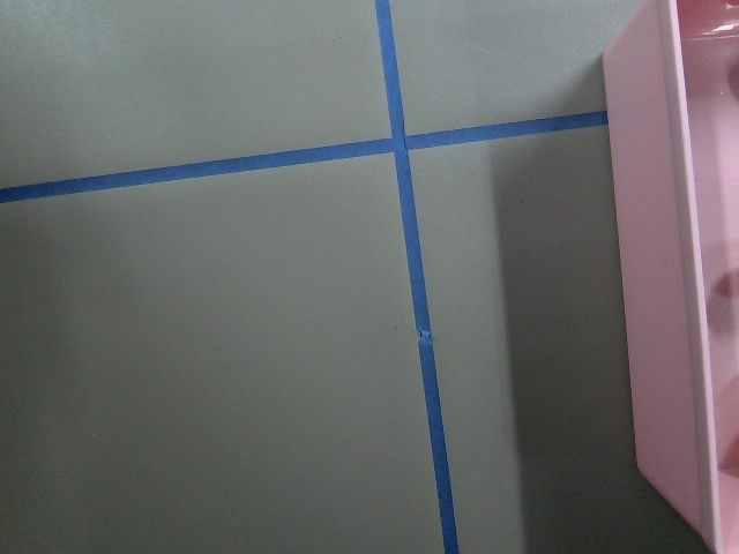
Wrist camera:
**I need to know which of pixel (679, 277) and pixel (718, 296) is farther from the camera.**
pixel (718, 296)

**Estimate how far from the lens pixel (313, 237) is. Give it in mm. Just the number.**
374

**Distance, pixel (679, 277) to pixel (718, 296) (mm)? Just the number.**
108

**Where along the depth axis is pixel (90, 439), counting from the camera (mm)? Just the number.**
379

